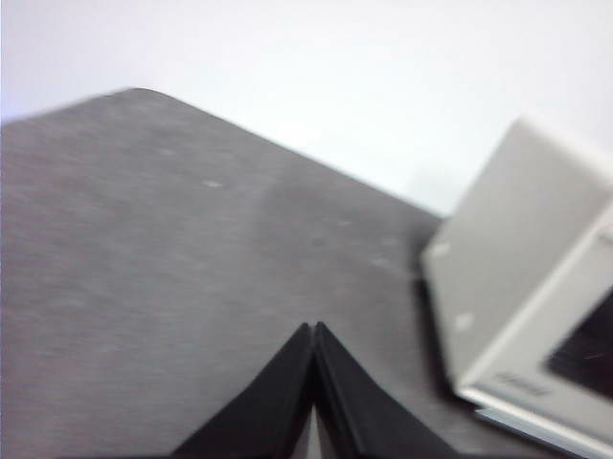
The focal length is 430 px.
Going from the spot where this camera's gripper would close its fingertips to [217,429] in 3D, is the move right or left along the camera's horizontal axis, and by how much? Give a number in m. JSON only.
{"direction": "left", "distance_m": 0.017}

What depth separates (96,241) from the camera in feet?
1.128

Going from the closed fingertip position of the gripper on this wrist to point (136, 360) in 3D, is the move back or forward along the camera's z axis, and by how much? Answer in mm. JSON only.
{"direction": "forward", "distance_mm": 144}

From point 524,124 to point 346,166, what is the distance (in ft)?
1.229

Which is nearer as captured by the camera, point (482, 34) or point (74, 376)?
point (74, 376)

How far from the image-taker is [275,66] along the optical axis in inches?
26.68

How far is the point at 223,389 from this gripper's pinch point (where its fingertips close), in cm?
17.6

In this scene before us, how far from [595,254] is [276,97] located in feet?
1.780

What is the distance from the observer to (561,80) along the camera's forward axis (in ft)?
2.168

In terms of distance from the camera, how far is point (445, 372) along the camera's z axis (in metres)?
0.383

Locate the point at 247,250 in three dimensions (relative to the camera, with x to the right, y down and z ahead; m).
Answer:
(-0.064, 0.019, 0.420)

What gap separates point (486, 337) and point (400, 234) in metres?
0.304

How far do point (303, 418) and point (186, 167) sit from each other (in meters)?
0.461

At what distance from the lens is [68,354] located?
0.252 meters

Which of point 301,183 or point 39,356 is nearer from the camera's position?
point 39,356

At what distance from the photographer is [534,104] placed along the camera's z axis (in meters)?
0.679

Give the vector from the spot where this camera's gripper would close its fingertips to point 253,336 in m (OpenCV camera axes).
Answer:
(-0.046, 0.050, 0.201)

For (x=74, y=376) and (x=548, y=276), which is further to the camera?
(x=548, y=276)

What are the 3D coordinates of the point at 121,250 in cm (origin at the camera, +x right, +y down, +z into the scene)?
(-15.3, 1.6, 34.8)

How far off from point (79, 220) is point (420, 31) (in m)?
0.532

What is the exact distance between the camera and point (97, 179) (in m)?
0.421

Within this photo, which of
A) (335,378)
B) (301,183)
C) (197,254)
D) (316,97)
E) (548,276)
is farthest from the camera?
(316,97)

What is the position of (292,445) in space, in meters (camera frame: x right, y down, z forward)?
(-0.004, 0.044, 0.089)

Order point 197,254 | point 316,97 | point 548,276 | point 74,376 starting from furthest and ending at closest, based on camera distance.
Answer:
1. point 316,97
2. point 197,254
3. point 548,276
4. point 74,376

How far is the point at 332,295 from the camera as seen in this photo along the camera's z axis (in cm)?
41.5

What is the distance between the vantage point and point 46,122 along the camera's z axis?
47.6cm

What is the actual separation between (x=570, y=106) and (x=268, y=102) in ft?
1.547
